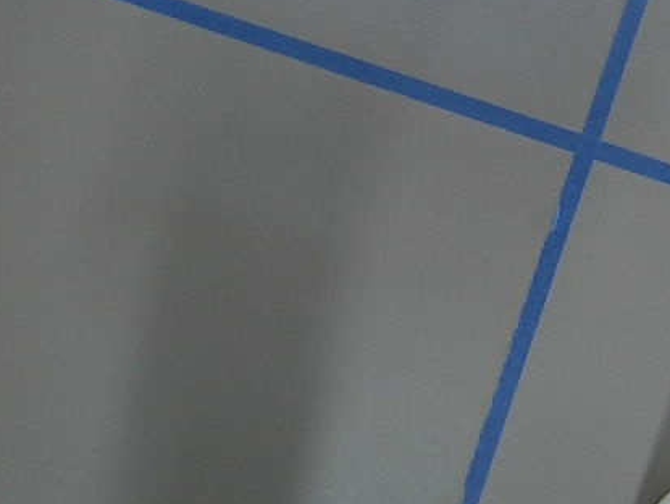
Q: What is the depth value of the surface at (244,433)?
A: 38.3 cm
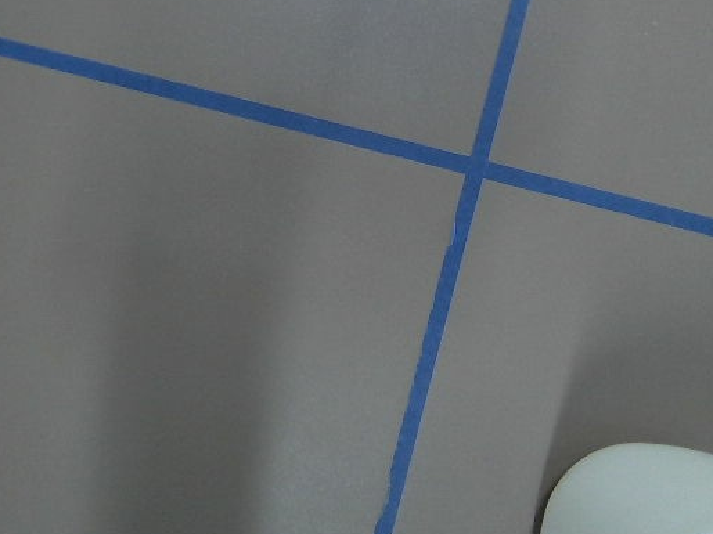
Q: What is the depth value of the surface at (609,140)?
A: 36.4 cm
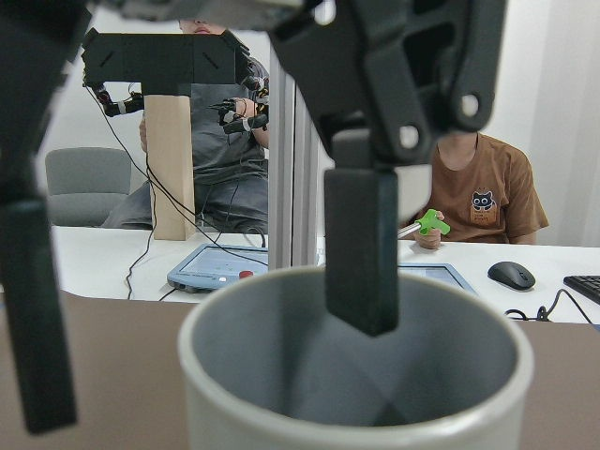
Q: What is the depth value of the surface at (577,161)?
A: 237.0 cm
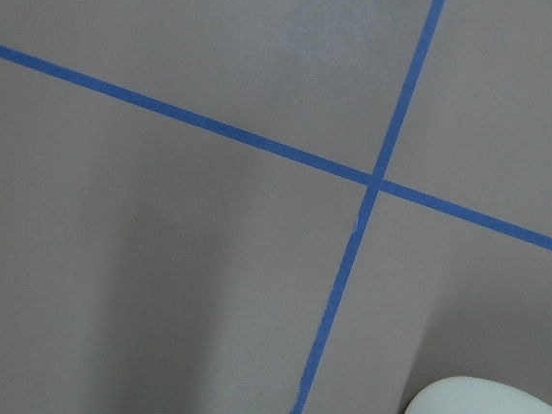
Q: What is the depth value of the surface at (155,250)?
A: 37.5 cm
